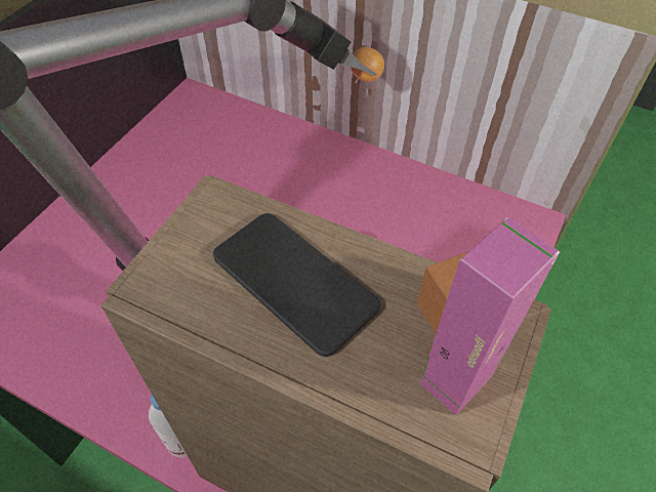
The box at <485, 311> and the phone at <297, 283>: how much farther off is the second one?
18.2 centimetres.
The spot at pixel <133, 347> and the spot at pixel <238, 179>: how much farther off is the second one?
79.2 centimetres.
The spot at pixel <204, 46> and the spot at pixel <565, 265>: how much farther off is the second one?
76.5 centimetres.
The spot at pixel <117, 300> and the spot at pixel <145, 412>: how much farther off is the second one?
50.1 centimetres.
